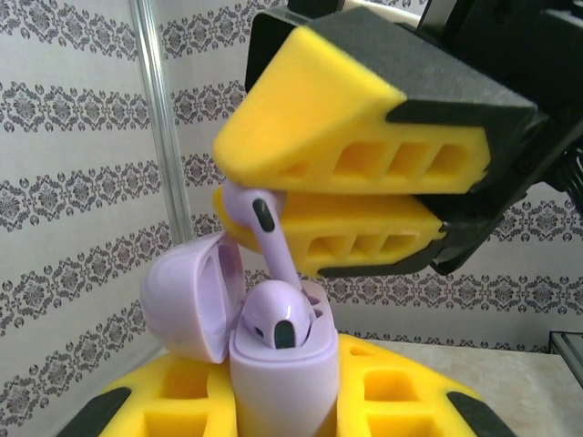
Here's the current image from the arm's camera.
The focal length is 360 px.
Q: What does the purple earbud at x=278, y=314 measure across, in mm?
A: ~13 millimetres
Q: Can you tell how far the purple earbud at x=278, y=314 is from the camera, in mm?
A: ~61 millimetres
